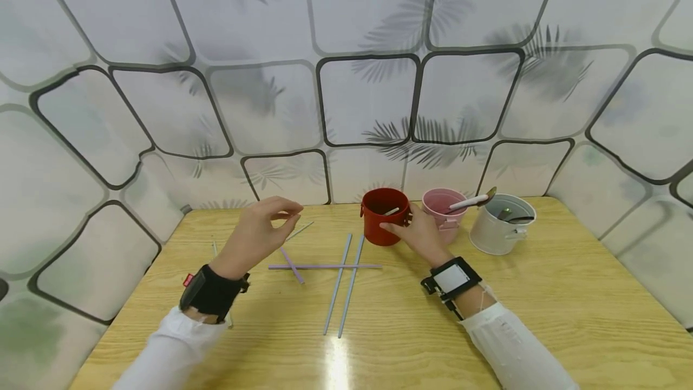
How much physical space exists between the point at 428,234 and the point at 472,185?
0.978 feet

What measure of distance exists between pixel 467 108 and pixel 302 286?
525 millimetres

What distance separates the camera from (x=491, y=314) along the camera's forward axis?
375mm

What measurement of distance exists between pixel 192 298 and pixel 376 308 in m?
0.306

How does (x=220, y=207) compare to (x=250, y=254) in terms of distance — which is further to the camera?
(x=220, y=207)

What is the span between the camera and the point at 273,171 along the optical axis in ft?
2.015

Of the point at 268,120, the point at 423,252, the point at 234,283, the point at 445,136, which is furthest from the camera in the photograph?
the point at 445,136

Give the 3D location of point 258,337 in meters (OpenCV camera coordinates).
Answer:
(-0.150, 0.273, 0.448)

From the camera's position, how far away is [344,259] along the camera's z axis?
564 mm

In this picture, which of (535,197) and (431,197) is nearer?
(431,197)

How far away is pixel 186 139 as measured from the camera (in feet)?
1.763

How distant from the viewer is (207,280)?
13.07 inches

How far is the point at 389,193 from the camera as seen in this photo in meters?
0.553

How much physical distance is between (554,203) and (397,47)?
593 mm

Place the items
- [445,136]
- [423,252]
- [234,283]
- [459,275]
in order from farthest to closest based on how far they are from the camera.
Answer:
[445,136] → [423,252] → [459,275] → [234,283]

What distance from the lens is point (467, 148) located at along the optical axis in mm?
595

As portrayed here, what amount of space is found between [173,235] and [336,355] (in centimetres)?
49.9

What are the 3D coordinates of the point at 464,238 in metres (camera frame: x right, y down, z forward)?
(0.273, 0.112, 0.596)

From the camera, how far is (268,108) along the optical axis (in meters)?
0.506

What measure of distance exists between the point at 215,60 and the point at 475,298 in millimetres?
592

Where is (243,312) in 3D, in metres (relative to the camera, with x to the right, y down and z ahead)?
(-0.189, 0.243, 0.481)

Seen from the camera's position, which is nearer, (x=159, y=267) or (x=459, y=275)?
(x=459, y=275)

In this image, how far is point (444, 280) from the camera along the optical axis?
0.407 m
